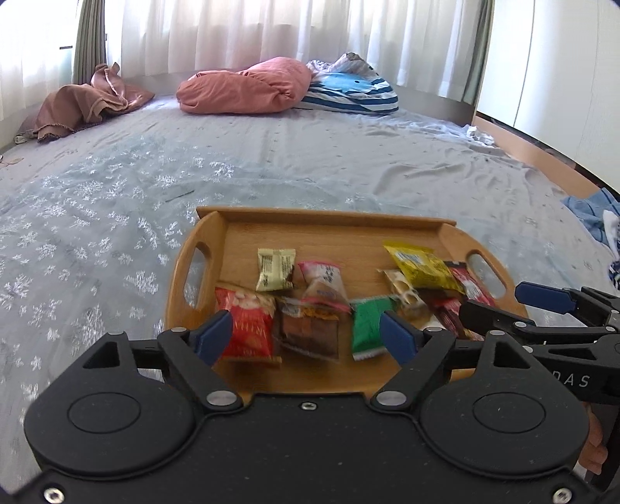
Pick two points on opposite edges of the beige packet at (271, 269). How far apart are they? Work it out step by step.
Real size ≈ 3.3 cm
Endpoints: (259, 269), (292, 271)
Apparent size = √((292 - 259)² + (271 - 269)²) = 33 px
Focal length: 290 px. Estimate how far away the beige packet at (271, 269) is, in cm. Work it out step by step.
Depth = focal length · real size / apparent size = 290 · 3.3 / 33 = 29.0 cm
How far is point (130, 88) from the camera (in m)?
1.115
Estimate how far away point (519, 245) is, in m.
0.430
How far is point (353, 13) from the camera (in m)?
1.208
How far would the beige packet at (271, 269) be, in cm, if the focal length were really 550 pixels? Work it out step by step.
Depth = focal length · real size / apparent size = 550 · 3.3 / 33 = 55.0 cm
